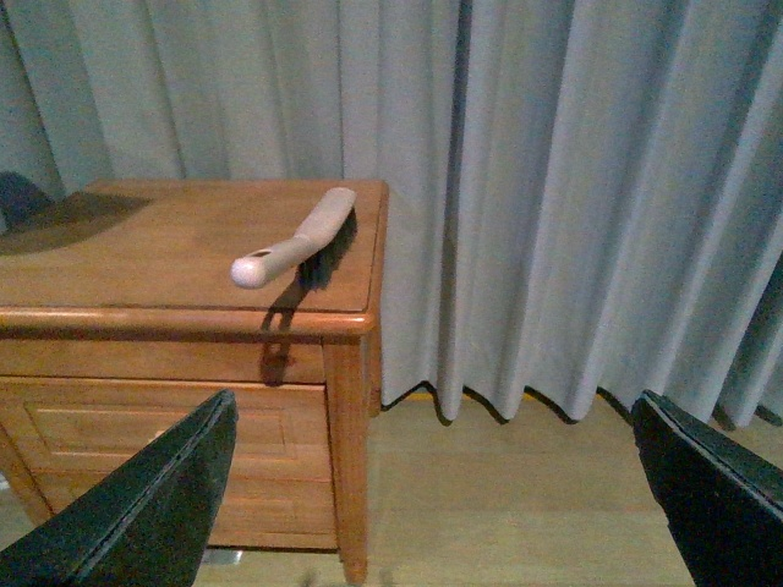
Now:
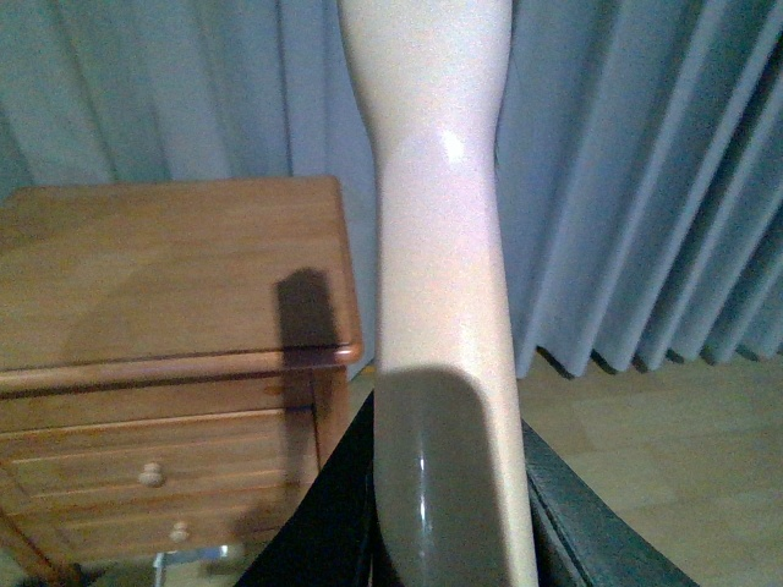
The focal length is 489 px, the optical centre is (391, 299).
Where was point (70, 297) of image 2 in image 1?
[111, 256]
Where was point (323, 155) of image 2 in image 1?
[374, 160]
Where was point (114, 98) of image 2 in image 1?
[188, 99]
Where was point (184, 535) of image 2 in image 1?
hidden
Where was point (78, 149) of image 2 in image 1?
[153, 145]
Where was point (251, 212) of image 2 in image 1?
[296, 203]
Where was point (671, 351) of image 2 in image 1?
[762, 408]
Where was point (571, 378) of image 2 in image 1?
hidden
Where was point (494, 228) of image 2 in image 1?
moved
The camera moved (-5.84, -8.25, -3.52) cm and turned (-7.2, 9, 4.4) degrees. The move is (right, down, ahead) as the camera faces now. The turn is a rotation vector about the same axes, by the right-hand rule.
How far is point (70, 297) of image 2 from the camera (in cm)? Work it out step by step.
Match in image 1: (111, 256)
Lens distortion: small
With the camera's turn undone = (111, 256) rotated by (7.2, -9, -4.4) degrees = (-14, 212)
Disparity in y = 212 - 297 = -85 px
Pixels from centre = 212 - 299 = -87 px
Depth = (focal length * move down - pixels from centre * move ahead) / disparity = (489 * (-8.25) - (-87) * (-3.52)) / (-85) = (-4034.25 - 306.24) / (-85) = -4340.49 / (-85) = 51.1 cm
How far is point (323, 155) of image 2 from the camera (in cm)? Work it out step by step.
Match in image 1: (374, 160)
Lens distortion: small
With the camera's turn undone = (374, 160) rotated by (7.2, -9, -4.4) degrees = (279, 92)
Disparity in y = 92 - 155 = -63 px
Pixels from centre = 92 - 299 = -207 px
Depth = (focal length * move down - pixels from centre * move ahead) / disparity = (489 * (-8.25) - (-207) * (-3.52)) / (-63) = (-4034.25 - 728.64) / (-63) = -4762.89 / (-63) = 75.6 cm
